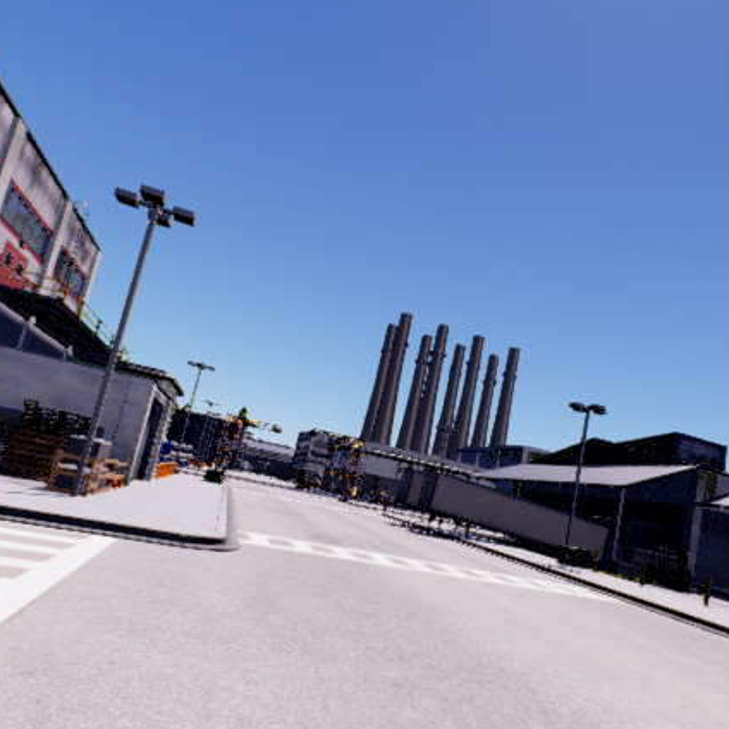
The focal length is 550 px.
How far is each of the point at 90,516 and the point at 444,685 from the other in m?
10.8

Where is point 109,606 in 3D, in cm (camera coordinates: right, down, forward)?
(-349, 341, 773)

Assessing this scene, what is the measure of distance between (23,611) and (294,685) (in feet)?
11.7

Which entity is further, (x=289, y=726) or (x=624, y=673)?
(x=624, y=673)

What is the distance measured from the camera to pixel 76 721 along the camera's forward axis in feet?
14.5

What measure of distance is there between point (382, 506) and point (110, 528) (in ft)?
221

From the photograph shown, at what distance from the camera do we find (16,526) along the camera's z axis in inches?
489

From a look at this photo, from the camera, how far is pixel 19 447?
22708mm

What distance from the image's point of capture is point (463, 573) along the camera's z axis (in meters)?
19.0

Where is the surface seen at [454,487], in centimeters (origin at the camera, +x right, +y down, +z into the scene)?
(673, 921, 3890)

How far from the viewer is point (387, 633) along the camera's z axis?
876 cm

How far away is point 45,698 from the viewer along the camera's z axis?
15.5 ft

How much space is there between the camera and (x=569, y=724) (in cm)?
596

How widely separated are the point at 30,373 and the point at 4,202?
8537 mm

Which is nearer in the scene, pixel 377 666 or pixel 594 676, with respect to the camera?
pixel 377 666

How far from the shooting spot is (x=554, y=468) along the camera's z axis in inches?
1895

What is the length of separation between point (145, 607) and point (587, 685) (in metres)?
6.70

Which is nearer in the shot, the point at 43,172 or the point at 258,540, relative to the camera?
the point at 258,540

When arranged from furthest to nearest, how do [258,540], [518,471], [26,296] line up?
[518,471] → [26,296] → [258,540]

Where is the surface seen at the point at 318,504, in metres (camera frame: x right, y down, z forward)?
(-4.04, 13.56, 51.39)

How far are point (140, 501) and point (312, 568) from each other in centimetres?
911

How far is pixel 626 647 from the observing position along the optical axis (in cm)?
1103

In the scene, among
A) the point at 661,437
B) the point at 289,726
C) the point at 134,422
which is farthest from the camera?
the point at 661,437
